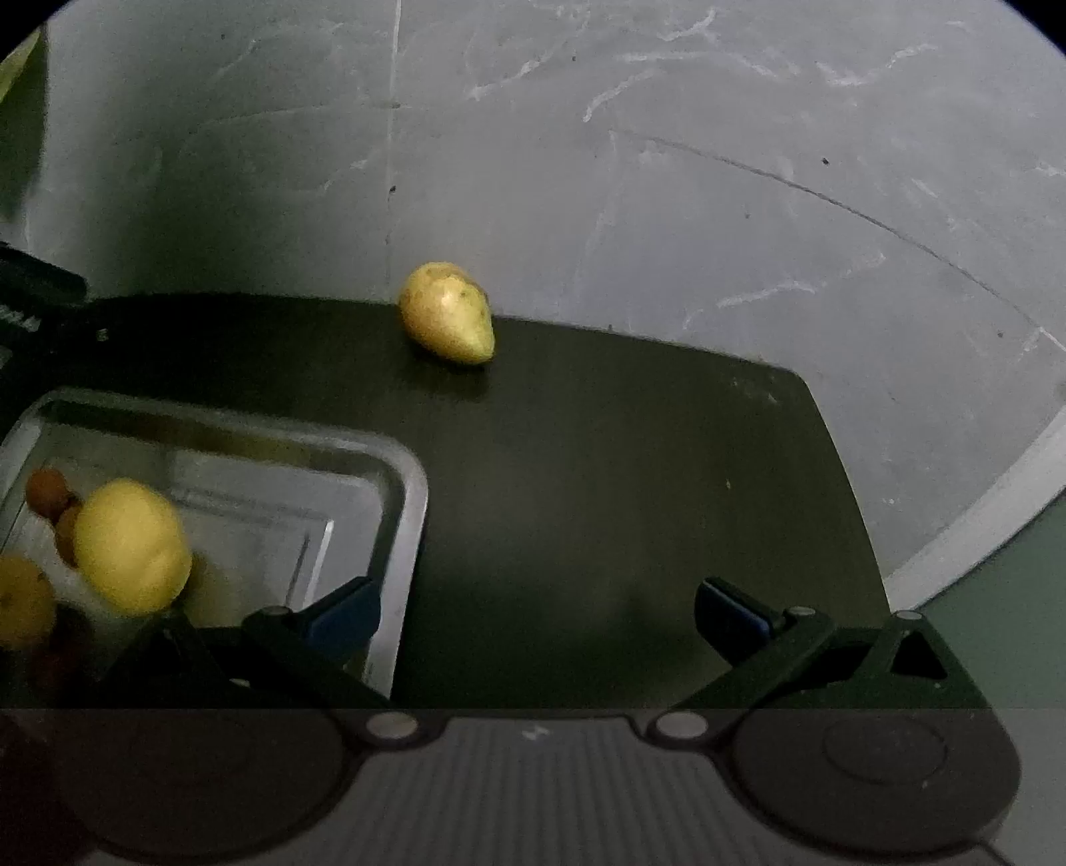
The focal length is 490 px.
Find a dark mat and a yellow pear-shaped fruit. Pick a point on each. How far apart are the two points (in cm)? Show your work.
Dark mat: at (634, 481), depth ≈ 25.8 cm
Yellow pear-shaped fruit: at (448, 322), depth ≈ 25.2 cm
Gap across the image ≈ 13.0 cm
Depth gap = 25.8 - 25.2 = 0.6 cm
Distance = √(gap across the image² + depth gap²) = √(13.0² + 0.6²) = 13.0 cm
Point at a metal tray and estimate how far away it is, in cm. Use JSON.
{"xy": [407, 493], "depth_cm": 20.9}
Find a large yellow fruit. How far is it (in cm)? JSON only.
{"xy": [130, 544], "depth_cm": 13.7}
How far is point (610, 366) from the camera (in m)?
0.309
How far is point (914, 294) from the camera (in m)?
0.287
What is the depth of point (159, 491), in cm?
19.2
